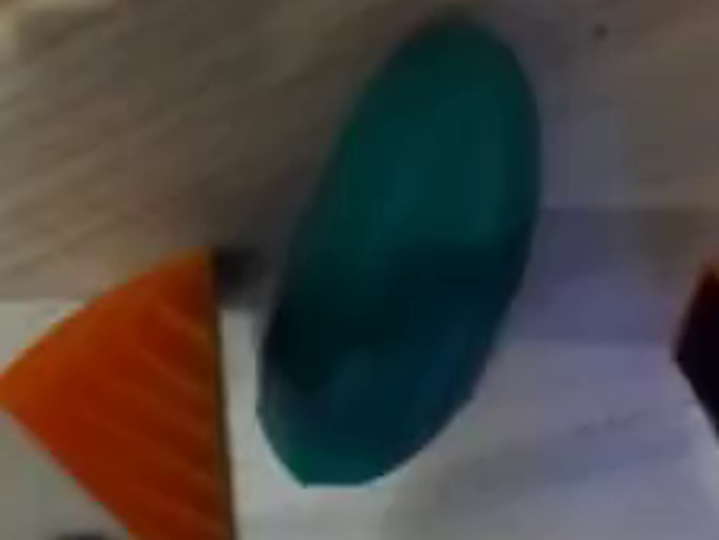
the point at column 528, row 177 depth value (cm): 15.9
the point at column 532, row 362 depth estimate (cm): 21.0
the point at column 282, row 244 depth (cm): 18.4
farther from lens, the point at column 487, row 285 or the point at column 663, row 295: point at column 663, row 295
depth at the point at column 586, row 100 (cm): 17.3
